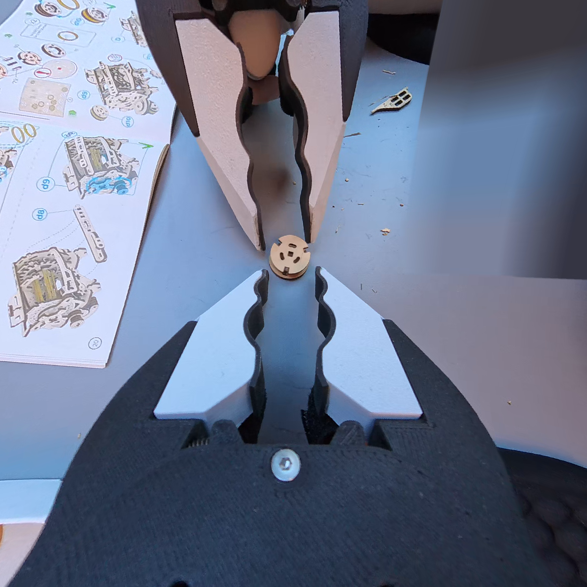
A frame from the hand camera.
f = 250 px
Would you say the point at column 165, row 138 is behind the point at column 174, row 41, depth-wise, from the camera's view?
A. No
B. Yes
B
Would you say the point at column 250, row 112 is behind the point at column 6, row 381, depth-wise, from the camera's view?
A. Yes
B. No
A
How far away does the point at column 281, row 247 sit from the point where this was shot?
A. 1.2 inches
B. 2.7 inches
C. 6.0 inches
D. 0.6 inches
C
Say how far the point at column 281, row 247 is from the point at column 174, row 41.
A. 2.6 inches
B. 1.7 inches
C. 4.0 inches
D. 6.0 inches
C
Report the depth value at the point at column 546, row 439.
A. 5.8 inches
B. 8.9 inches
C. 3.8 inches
A
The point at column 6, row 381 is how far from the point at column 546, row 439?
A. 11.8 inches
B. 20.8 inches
A
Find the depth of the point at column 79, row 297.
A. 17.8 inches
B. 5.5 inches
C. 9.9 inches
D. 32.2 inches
B
